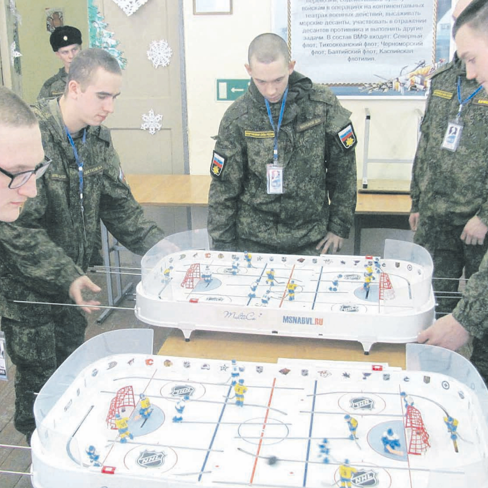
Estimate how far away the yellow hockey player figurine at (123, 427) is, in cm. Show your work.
Endpoints: (119, 413), (124, 442)
True span ≈ 7.2 cm
Span in pixels = √((124 - 119)² + (442 - 413)²) = 29 px
Focal length ≈ 620 px
Distance from the camera = focal length · true span / span in pixels = 620 · 7.2 / 29 = 153.9 cm
